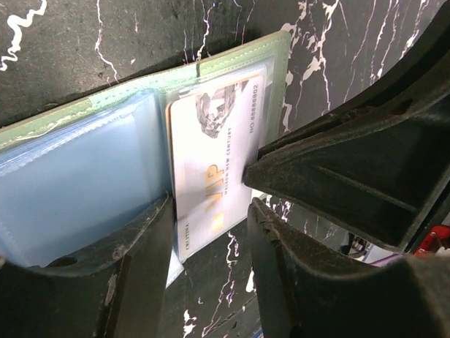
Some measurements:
Which direction on screen, down or up, brings the card holder at (51, 194) to the pale printed plastic card? Up.
Determine whether the card holder at (51, 194) lies to the left or right of the gripper fingers in image coordinates. Left.
Which way along the image's horizontal axis does the card holder at (51, 194) need to go to meet the pale printed plastic card? Reply with left or right. Right.
